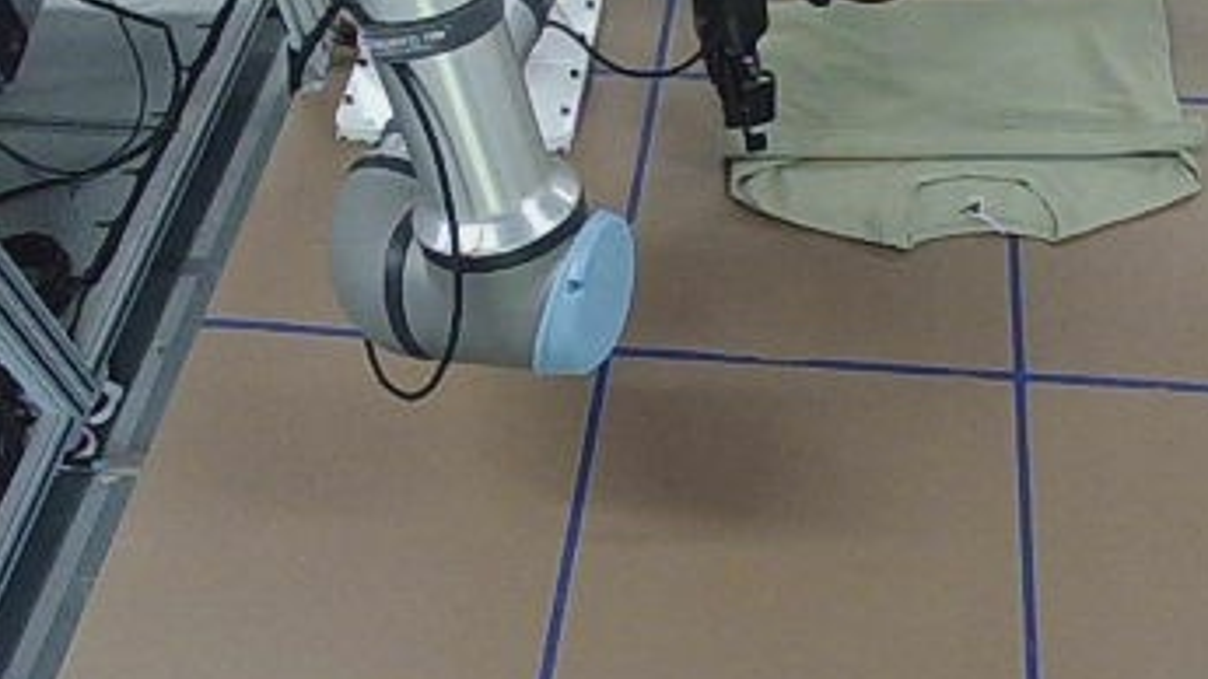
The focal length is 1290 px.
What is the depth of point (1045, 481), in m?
1.17
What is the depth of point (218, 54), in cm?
256.6
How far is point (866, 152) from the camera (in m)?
1.40
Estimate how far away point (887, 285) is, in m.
1.30
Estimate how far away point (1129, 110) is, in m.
1.42
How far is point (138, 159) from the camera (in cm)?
241.1
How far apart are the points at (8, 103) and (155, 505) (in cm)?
173.6
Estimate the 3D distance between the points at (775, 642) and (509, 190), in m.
0.45
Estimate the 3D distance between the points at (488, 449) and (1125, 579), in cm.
58.0
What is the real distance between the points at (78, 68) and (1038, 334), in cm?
213.6
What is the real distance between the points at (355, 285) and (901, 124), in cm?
70.9
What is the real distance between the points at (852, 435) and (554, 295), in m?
0.41
